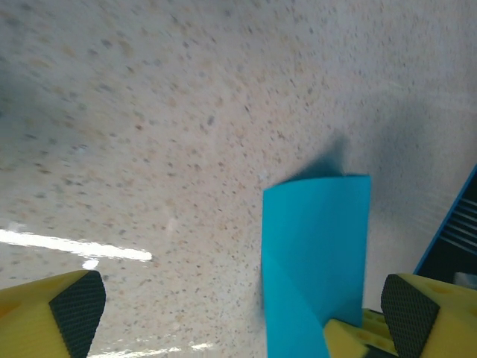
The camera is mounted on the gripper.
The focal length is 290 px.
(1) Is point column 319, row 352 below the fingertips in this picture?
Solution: yes
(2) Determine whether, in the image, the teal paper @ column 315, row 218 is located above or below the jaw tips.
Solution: above
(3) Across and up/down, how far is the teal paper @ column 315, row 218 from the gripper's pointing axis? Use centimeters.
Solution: 5.6 centimetres to the right, 5.6 centimetres down
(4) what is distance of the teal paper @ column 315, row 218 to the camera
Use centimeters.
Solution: 22.4 centimetres
